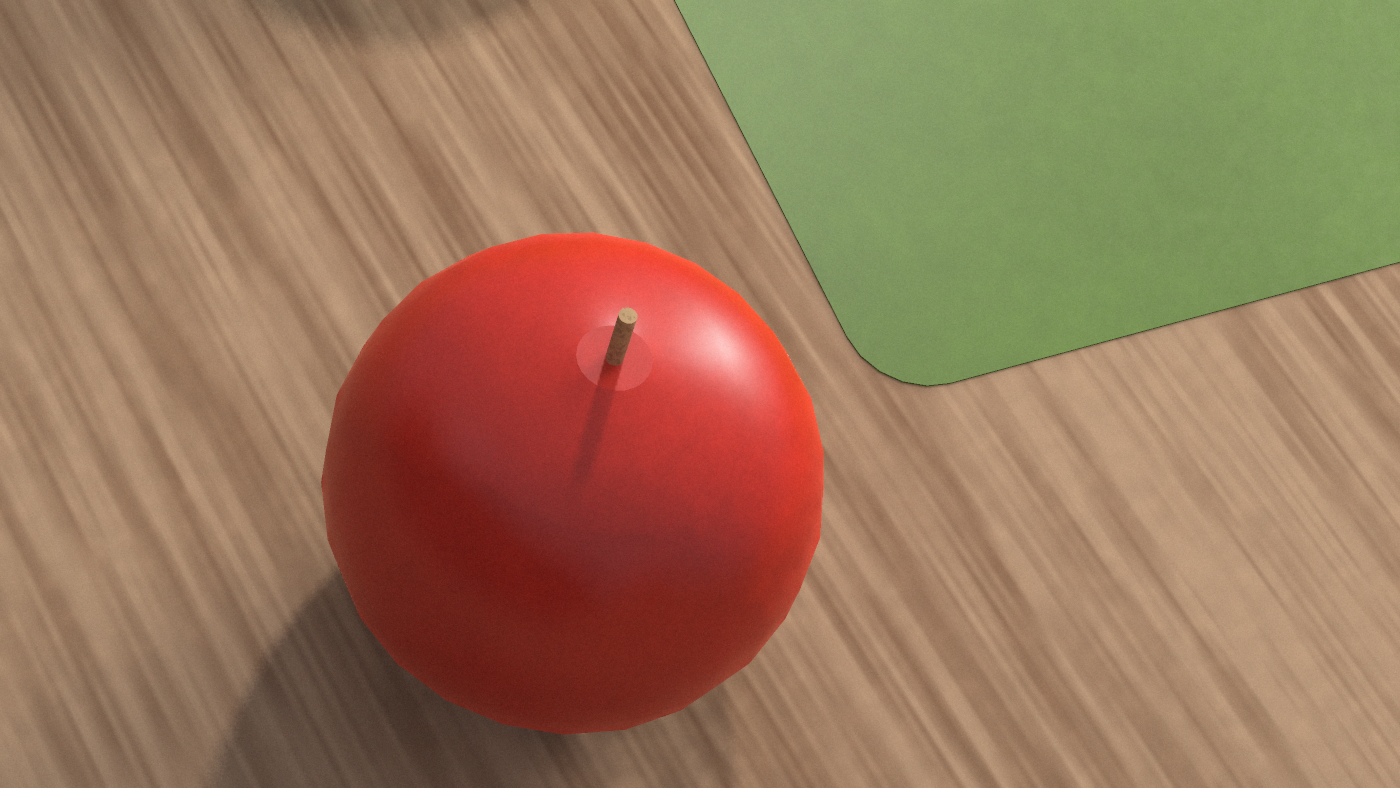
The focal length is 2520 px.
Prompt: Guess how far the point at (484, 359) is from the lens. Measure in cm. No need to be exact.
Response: about 34 centimetres

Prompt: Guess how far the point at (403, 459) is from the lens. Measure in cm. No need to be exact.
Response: about 34 centimetres

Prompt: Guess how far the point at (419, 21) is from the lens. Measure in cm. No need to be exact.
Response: about 45 centimetres

